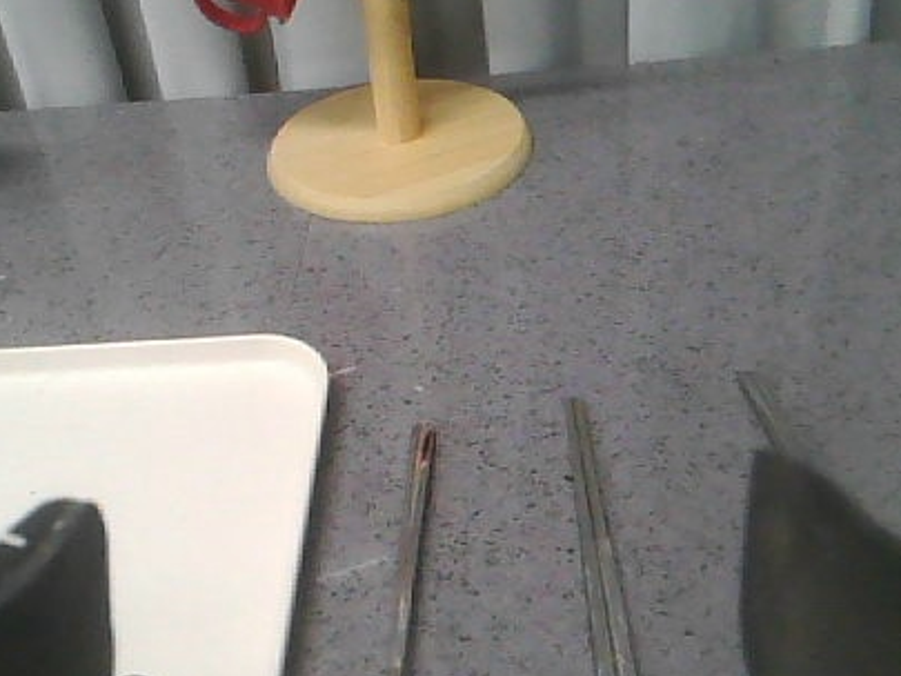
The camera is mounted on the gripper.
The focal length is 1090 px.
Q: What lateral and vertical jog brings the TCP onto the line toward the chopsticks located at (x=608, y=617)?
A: Right by 5.9 cm; down by 15.8 cm
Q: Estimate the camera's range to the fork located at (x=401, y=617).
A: ~36.1 cm
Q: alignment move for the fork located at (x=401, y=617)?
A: Left by 0.8 cm; down by 16.2 cm
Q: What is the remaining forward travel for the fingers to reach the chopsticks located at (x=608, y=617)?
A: ~19.5 cm
